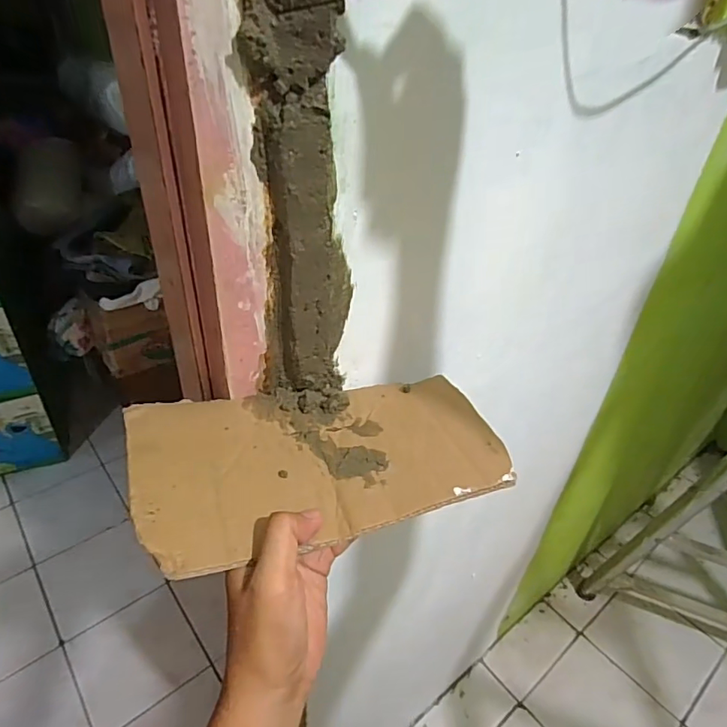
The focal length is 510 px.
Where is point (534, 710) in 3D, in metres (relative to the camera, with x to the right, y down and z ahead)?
(0.455, 0.922, 1.359)

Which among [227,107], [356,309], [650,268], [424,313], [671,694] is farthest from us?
[671,694]

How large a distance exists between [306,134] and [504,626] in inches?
61.96

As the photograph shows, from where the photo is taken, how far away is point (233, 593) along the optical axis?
11.65 inches

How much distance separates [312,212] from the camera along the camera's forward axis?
0.336 m

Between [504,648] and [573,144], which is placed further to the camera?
[504,648]

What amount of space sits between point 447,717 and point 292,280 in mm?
1447

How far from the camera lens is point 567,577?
1.712 m

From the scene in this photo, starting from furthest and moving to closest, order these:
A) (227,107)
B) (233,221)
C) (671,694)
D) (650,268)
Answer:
(671,694), (650,268), (233,221), (227,107)

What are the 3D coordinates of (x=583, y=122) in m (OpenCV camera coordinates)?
(0.205, -0.224, 0.476)

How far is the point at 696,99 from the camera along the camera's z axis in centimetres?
60.3

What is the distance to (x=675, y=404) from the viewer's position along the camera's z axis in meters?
1.682

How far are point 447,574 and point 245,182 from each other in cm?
76.8

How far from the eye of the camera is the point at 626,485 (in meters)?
1.772

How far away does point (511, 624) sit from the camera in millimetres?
1522

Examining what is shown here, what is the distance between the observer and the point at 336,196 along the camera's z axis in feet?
1.110

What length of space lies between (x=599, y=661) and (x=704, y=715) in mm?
325

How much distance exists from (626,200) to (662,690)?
1.527 meters

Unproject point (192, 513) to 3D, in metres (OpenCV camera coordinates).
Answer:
(-0.105, 0.092, 0.315)

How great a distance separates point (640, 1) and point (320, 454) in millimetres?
452

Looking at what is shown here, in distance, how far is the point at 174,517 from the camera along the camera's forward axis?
0.309 metres

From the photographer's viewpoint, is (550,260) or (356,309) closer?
(356,309)

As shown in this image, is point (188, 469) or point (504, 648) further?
point (504, 648)
